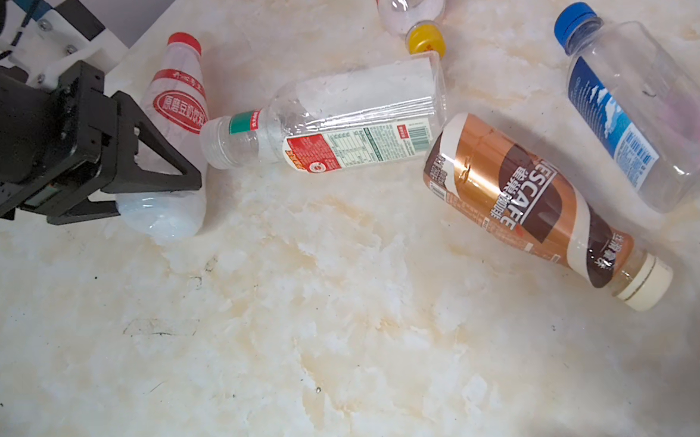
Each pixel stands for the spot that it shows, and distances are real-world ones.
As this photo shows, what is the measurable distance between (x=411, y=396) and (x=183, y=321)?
0.652 feet

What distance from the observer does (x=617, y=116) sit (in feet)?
0.786

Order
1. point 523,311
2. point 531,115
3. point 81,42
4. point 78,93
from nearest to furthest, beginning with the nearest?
point 523,311, point 78,93, point 531,115, point 81,42

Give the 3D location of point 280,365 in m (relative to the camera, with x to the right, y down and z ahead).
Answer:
(-0.049, 0.102, 0.305)

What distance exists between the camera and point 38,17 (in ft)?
1.074

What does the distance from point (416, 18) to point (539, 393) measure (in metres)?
0.300

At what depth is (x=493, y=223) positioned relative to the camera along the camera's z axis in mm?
242

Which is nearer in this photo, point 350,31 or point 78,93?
point 78,93

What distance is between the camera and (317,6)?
0.458 meters

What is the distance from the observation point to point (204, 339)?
337mm

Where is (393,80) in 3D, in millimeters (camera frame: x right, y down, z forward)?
(35, -96, 303)

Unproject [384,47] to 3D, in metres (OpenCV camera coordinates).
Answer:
(0.037, -0.155, 0.399)

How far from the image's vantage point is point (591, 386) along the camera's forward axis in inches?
8.80

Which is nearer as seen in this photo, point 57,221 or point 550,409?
point 550,409

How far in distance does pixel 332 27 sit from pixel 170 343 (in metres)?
0.318

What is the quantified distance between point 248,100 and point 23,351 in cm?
28.6

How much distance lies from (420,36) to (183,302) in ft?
0.931

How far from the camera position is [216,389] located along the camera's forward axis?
0.316m

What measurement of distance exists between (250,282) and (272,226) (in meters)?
0.047

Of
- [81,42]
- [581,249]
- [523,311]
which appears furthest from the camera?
[81,42]

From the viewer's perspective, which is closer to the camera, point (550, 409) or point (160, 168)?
point (550, 409)

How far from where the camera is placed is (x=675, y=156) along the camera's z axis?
21.2 cm

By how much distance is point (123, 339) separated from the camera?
0.365 metres
